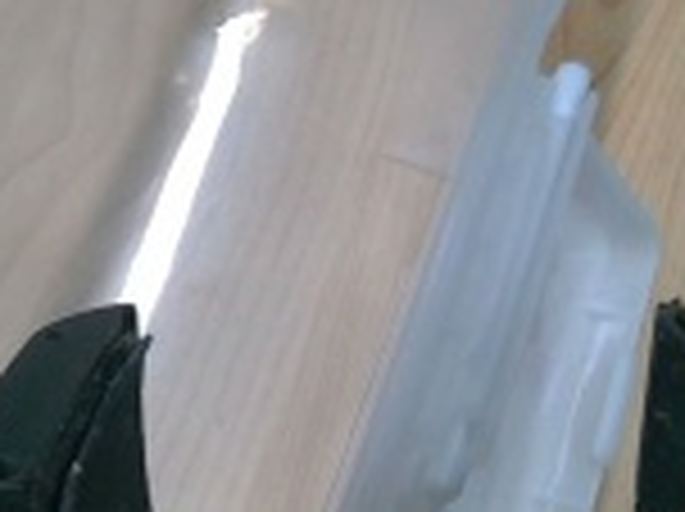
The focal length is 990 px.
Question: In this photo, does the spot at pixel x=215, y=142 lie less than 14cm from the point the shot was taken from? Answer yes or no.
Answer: No

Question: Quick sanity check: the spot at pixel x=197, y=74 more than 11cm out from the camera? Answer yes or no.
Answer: Yes

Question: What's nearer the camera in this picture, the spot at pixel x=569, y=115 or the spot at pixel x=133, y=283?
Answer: The spot at pixel x=569, y=115

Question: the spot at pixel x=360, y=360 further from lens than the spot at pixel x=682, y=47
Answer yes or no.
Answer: No

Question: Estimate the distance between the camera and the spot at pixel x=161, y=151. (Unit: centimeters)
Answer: 23.6cm

